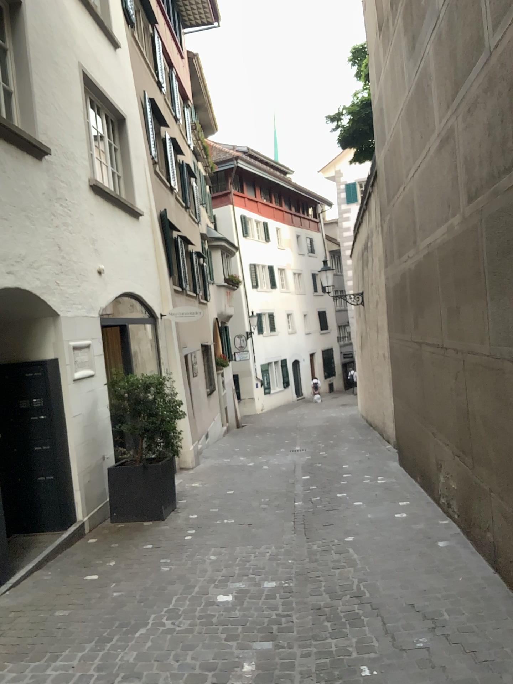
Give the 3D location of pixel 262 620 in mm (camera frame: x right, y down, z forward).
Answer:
(26, 1706, 3504)

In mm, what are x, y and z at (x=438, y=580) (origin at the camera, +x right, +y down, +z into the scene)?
(1184, 1572, 3768)

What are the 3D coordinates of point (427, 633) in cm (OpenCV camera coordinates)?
(92, 159, 311)

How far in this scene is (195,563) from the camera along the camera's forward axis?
4.62 m

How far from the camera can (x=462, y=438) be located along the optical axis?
430cm

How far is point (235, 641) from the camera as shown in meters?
3.25

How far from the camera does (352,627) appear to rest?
3281 millimetres

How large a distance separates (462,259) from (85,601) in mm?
3478

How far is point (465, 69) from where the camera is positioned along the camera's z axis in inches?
142

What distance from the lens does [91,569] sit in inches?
184

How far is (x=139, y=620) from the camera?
3.62 m

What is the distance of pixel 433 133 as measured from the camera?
14.5 feet

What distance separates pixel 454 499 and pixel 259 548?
5.45 feet

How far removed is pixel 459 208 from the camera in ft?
12.4
